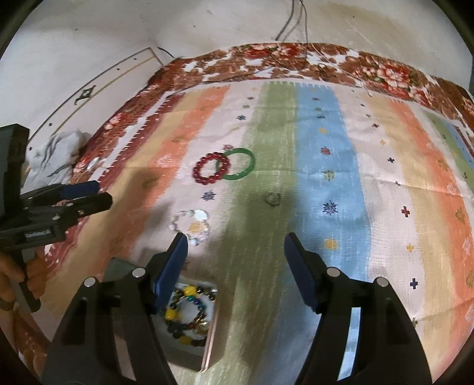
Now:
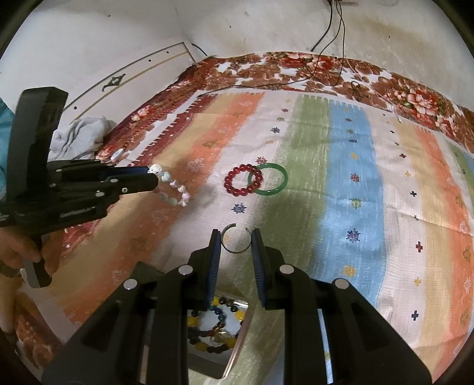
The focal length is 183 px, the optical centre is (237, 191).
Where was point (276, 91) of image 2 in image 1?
[242, 82]
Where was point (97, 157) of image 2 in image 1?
[74, 170]
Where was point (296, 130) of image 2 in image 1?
[262, 114]
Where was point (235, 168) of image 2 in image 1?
[202, 158]
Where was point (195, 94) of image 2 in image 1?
[163, 96]
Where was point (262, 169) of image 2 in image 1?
[229, 155]
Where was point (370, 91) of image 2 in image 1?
[338, 71]
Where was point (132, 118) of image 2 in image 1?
[105, 127]
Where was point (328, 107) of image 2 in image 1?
[295, 90]
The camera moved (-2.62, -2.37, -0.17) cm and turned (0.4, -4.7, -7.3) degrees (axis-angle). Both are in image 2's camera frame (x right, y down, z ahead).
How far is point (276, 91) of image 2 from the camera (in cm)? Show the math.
Match in image 1: (242, 82)
Lens distortion: too large to triangulate
Depth by eye ≈ 56.9 cm
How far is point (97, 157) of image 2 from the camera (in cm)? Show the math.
Match in image 1: (74, 170)
Lens distortion: too large to triangulate
Depth by eye ≈ 50.5 cm
